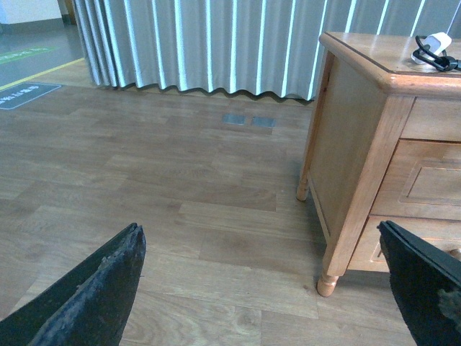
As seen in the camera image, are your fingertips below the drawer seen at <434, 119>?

Yes.

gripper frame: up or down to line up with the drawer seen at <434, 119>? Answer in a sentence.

For pointing at the drawer seen at <434, 119>, the required vertical shift in the tool frame is down.

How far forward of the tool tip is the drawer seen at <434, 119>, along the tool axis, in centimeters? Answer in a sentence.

Moving straight along its axis, the tool tip reaches the level of the drawer seen at <434, 119> after 30.9 centimeters.

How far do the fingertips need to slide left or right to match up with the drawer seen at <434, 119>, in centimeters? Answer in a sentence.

Relative to the jaws, the side-to-side position of the drawer seen at <434, 119> is 27.9 centimeters right.

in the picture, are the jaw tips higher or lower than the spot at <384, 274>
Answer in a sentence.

In the picture, the jaw tips appear higher than the spot at <384, 274>.

